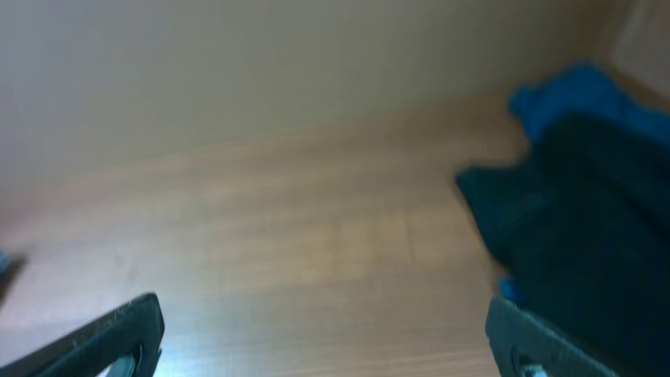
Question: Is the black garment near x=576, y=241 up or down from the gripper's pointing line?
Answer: down

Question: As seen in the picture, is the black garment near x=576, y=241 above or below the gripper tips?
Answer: above

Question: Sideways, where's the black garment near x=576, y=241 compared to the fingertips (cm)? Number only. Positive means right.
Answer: 27.0

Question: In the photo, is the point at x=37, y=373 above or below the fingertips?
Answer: below

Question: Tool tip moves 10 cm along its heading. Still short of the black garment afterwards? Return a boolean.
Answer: true

